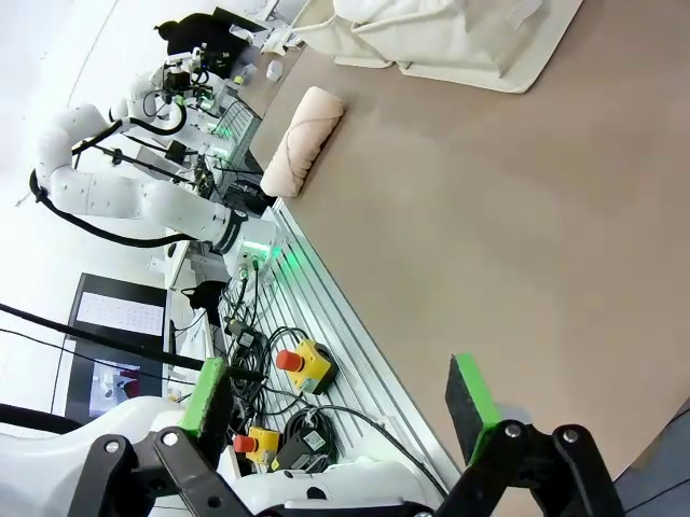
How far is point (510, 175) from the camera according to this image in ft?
1.188

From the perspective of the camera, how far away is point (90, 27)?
3419 mm

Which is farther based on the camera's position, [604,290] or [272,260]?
[272,260]

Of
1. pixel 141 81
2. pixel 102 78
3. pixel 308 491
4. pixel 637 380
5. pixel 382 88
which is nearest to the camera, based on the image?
pixel 637 380

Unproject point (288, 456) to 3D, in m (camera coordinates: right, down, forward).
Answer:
(-0.108, 0.352, 0.667)

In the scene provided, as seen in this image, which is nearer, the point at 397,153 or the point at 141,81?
the point at 397,153

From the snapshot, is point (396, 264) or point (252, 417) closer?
point (396, 264)

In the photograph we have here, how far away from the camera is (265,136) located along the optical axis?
41.23 inches

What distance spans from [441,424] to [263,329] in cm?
72.3

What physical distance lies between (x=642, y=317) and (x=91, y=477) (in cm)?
31.6

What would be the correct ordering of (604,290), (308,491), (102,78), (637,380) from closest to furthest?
(637,380)
(604,290)
(308,491)
(102,78)

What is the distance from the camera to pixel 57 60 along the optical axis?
340.8cm

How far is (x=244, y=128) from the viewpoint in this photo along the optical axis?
195.5 cm

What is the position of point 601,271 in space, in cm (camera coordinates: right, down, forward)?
(20.0, 0.4, 26.3)

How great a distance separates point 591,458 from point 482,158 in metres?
0.372

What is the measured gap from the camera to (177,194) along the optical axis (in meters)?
0.905

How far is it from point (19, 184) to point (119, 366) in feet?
15.612

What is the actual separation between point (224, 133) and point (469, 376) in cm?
247.9

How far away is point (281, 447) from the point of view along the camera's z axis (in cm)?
72.6

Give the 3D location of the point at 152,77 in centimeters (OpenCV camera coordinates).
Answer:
(-58.6, -57.4, 98.4)

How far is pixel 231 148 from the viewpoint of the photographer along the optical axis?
1.973m

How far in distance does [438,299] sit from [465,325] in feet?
0.148

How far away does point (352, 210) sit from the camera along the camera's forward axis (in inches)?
22.43
